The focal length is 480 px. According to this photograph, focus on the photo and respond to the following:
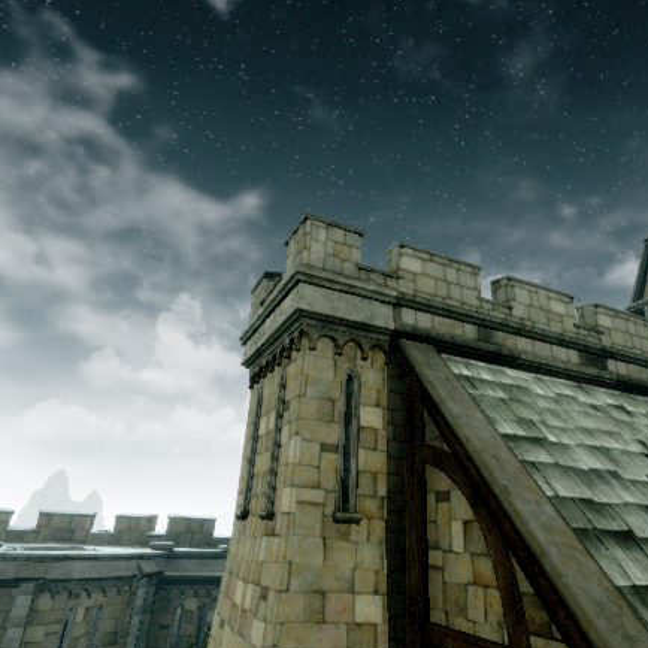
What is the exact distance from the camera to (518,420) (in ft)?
27.5

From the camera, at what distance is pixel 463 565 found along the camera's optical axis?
693 cm

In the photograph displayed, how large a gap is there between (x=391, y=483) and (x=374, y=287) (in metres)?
3.60

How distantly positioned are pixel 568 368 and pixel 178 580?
18.5 m

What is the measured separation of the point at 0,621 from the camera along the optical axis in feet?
56.3

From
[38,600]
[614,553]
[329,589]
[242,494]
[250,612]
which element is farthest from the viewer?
[38,600]

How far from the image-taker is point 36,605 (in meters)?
17.6

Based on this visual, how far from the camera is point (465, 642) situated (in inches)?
257

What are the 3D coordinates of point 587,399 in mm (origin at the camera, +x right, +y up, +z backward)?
(5940, -1693, -10393)

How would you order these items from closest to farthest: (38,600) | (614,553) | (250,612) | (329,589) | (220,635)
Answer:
1. (614,553)
2. (329,589)
3. (250,612)
4. (220,635)
5. (38,600)

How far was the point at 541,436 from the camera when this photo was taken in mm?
8124

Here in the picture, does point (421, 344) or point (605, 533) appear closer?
point (605, 533)

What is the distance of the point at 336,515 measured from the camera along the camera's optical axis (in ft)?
25.5

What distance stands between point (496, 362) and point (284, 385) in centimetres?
469

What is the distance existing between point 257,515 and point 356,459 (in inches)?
89.4

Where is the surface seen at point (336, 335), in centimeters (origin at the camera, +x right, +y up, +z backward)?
(28, -21, -901)

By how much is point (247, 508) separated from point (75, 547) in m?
18.3

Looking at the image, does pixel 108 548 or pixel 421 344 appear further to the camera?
pixel 108 548

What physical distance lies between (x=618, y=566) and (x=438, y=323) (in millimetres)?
5140

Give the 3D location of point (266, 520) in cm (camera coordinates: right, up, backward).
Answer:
(-92, -330, -835)

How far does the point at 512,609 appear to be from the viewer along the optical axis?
19.3ft

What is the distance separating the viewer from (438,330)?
384 inches

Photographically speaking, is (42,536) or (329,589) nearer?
(329,589)
